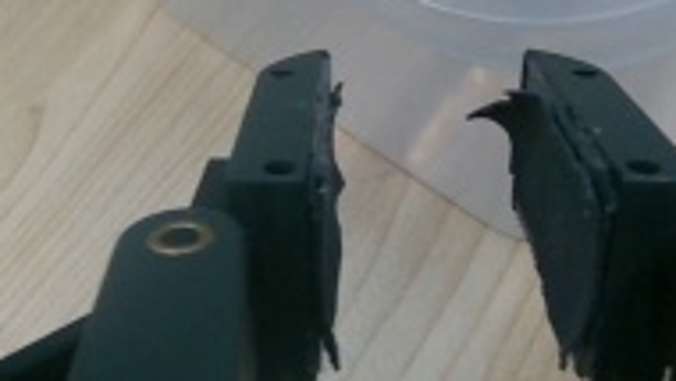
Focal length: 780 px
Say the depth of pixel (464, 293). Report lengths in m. 0.187
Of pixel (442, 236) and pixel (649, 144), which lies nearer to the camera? pixel (649, 144)
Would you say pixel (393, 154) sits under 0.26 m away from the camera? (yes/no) yes
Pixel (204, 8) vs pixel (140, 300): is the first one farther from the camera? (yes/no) yes
